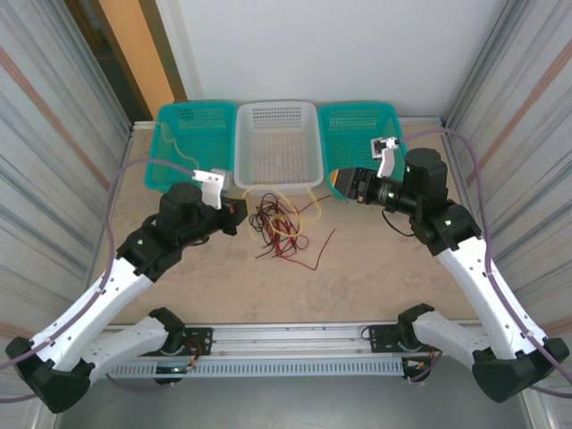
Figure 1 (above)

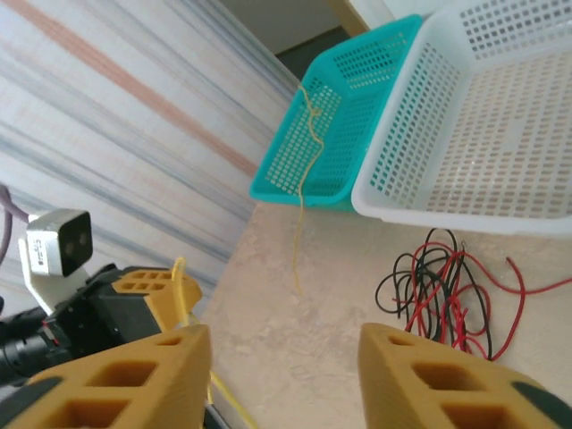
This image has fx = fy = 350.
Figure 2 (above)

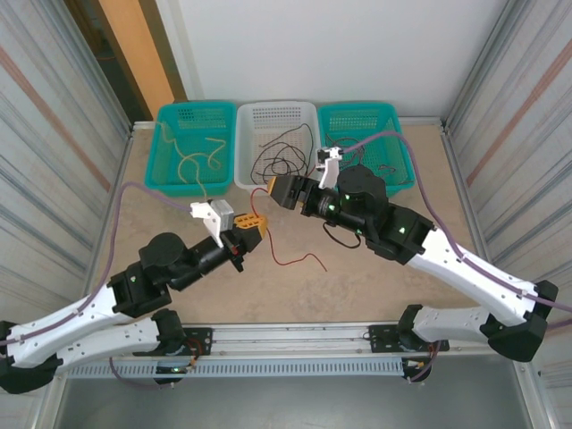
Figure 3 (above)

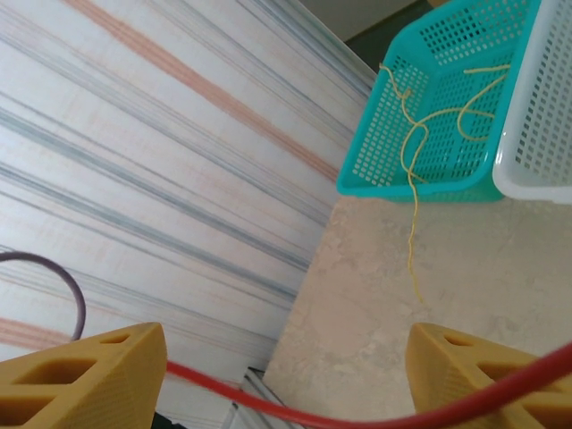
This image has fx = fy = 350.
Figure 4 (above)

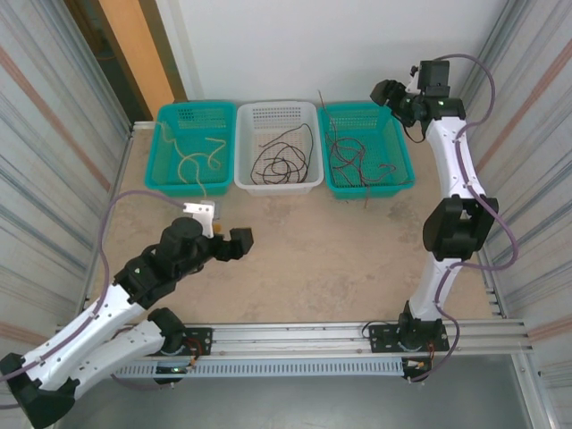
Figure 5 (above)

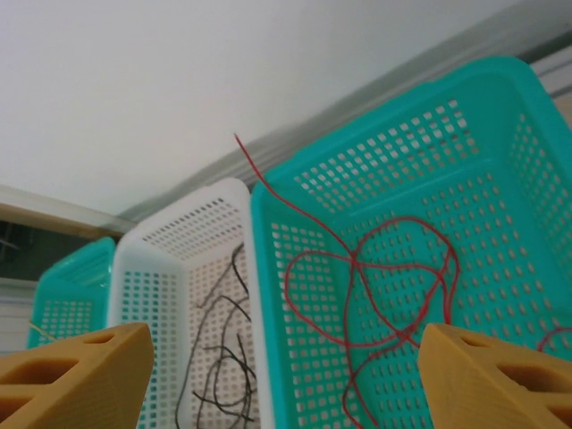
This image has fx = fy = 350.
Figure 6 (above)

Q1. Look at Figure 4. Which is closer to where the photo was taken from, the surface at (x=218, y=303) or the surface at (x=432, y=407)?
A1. the surface at (x=432, y=407)

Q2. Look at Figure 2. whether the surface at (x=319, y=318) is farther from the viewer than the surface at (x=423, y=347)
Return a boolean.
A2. true

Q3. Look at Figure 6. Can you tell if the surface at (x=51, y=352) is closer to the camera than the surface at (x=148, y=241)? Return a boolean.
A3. true

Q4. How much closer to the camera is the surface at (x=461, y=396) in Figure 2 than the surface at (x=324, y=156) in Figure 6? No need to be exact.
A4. 0.28 m

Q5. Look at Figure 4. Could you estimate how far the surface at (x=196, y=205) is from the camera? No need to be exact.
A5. roughly 0.69 m

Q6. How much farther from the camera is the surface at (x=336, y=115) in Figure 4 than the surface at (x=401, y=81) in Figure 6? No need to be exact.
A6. 0.43 m

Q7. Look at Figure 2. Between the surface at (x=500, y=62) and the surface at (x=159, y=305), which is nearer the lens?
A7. the surface at (x=159, y=305)

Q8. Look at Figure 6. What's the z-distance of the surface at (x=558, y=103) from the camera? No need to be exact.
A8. roughly 0.33 m

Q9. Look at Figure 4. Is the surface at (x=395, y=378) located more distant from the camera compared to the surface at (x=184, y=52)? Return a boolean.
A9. false

